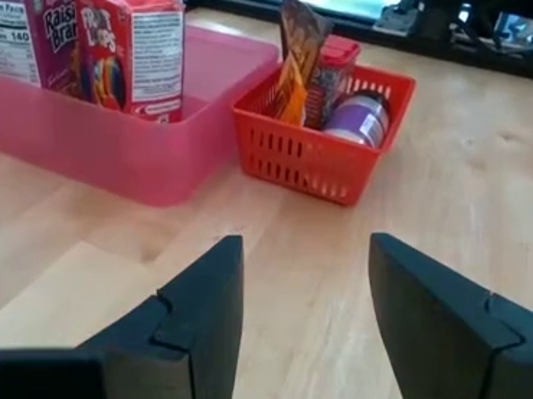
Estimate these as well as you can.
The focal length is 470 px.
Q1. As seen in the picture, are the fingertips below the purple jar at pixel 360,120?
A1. Yes.

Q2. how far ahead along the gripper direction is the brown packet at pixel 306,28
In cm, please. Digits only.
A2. 21.5

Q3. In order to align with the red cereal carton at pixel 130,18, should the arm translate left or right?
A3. left

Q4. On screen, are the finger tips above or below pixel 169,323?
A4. Above.

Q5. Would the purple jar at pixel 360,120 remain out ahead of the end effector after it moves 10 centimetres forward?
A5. Yes.

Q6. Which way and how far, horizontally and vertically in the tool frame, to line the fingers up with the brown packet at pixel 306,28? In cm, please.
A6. 1.9 right, 3.9 up

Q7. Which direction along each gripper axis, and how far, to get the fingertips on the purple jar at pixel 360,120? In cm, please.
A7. 6.4 right, 2.9 down, 24.3 forward

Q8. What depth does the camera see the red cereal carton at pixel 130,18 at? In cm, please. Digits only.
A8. 27.1

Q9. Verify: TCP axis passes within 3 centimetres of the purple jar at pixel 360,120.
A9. No.

